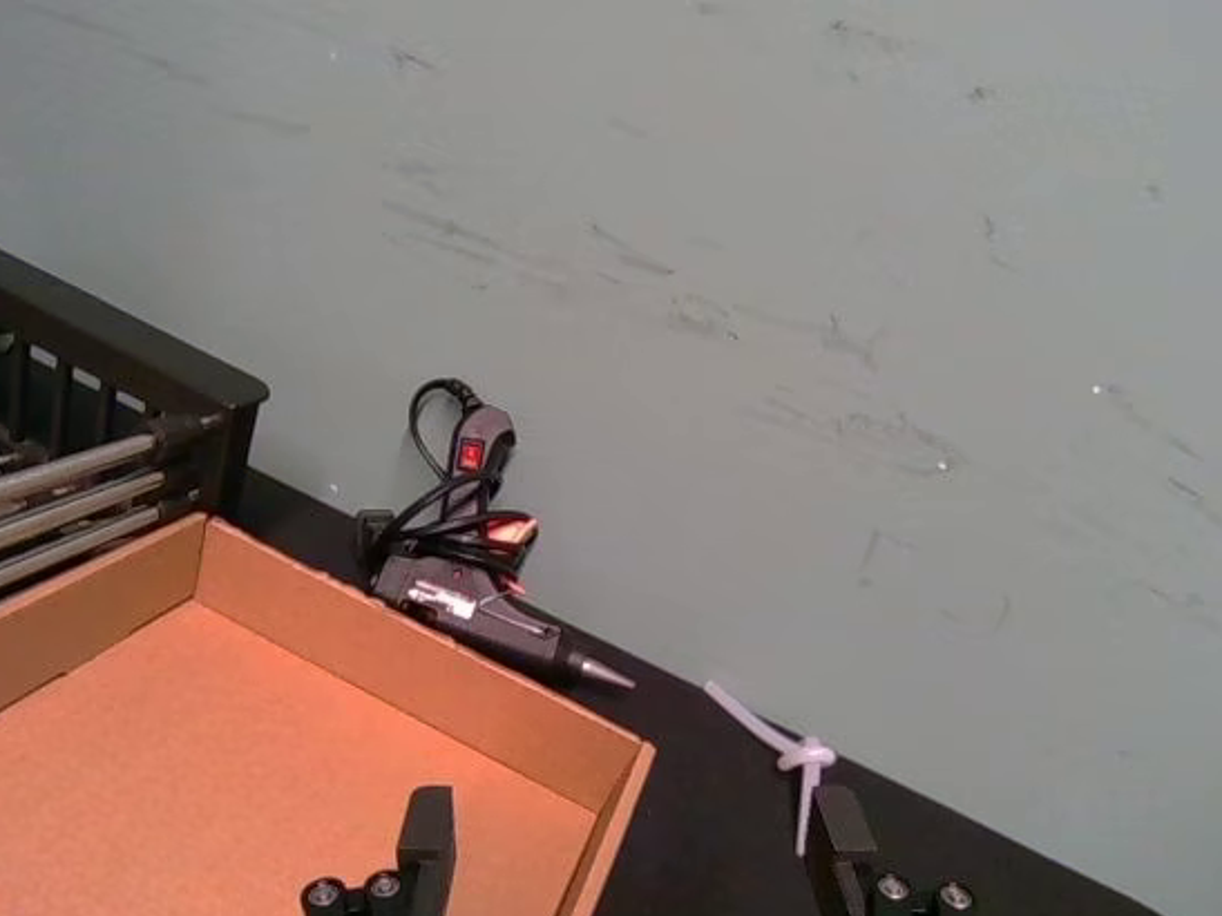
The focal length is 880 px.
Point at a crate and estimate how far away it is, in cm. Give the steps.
Pixel: (43, 358)
Edges: (16, 438), (89, 295)
Span in pixels = √((89 - 16)² + (438 - 295)²) = 161 px
True span ≈ 7.1 cm
Distance from the camera = focal length · true span / span in pixels = 880 · 7.1 / 161 = 38.8 cm
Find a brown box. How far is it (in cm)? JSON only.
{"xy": [186, 731], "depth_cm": 30.0}
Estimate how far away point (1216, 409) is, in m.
0.326
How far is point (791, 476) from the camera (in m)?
0.382
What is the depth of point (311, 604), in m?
0.344
